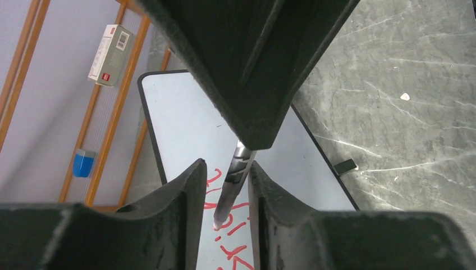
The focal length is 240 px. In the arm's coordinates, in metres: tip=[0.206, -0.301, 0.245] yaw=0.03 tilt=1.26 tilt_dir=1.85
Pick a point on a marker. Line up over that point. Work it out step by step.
Marker: at (243, 156)
Where the gripper would land: (329, 187)
Offset right in the image ≈ 0.029 m, after correcting for the viewing angle (in raw pixels, the point is left of the landing spot)
Offset up in the image ≈ -0.002 m
Image right, in the arm's axes = (cos(yaw), sin(yaw)) = (cos(0.03), sin(0.03)) = (1.000, 0.030)
Image up, in the arm's axes = (-sin(yaw), cos(yaw)) = (-0.030, 1.000)
Move = offset right * image right + offset up * image up = 0.029 * (1.000, 0.030) + (-0.002) * (-0.030, 1.000) = (0.029, -0.001) m
Target = tip + move = (0.206, -0.301) + (0.029, -0.001) = (0.235, -0.302) m
Length of the move = sqrt(0.029^2 + (-0.001)^2) = 0.029 m
Lined up before the move (within 0.02 m)? 0.029 >= 0.02, so no
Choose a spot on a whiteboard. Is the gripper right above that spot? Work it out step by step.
Whiteboard: at (192, 135)
Where the gripper would land: (329, 187)
Offset right in the image ≈ -0.119 m
Offset up in the image ≈ 0.058 m
Image right, in the arm's axes = (cos(yaw), sin(yaw)) = (cos(0.03), sin(0.03)) = (1.000, 0.030)
Image up, in the arm's axes = (-sin(yaw), cos(yaw)) = (-0.030, 1.000)
Move = offset right * image right + offset up * image up = -0.119 * (1.000, 0.030) + 0.058 * (-0.030, 1.000) = (-0.121, 0.054) m
Target = tip + move = (0.206, -0.301) + (-0.121, 0.054) = (0.085, -0.247) m
Length of the move = sqrt((-0.121)^2 + 0.054^2) = 0.133 m
Lined up (within 0.02 m)? 0.133 >= 0.02, so no
